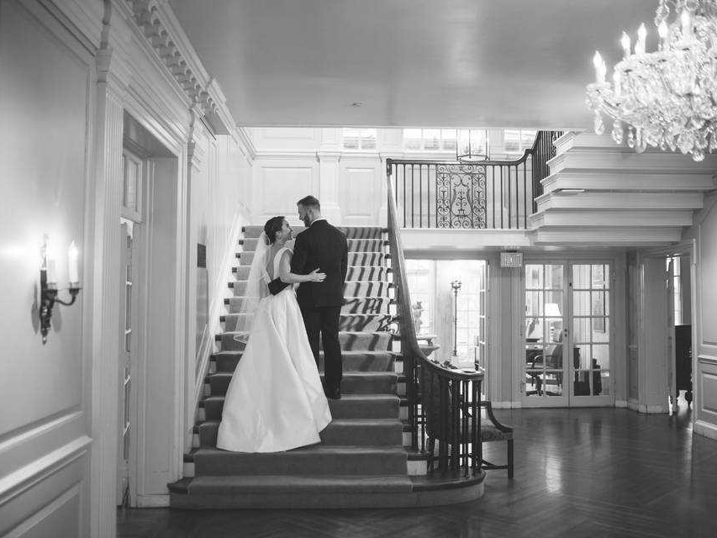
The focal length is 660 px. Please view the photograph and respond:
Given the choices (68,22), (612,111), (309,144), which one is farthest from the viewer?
(309,144)

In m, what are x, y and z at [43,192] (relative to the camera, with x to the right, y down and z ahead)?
(-1.17, -0.28, 2.48)

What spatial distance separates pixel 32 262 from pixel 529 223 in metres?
7.15

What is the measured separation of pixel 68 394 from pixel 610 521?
11.6 feet

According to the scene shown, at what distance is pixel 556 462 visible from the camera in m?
6.13

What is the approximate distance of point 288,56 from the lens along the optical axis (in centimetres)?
453

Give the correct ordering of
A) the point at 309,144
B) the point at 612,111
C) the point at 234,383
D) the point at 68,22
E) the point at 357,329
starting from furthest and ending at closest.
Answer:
1. the point at 309,144
2. the point at 357,329
3. the point at 234,383
4. the point at 612,111
5. the point at 68,22

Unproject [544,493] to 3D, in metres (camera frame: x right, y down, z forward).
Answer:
(1.44, 1.74, 5.07)

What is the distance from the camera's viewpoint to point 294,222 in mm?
9164

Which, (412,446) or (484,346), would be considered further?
(484,346)

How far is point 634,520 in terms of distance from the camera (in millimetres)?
4410

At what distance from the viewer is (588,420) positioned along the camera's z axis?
8.60 m

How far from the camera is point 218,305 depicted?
252 inches

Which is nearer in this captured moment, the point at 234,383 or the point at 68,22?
the point at 68,22

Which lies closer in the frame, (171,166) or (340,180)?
(171,166)

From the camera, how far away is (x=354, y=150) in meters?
9.49

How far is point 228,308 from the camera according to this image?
267 inches

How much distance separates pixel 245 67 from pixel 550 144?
4.73m

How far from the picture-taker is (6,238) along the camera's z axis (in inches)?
87.6

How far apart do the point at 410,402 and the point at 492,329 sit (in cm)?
476

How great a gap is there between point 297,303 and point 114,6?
2.67 metres

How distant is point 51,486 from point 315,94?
3657 mm

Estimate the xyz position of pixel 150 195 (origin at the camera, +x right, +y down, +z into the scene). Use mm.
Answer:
(-1485, -527, 4755)
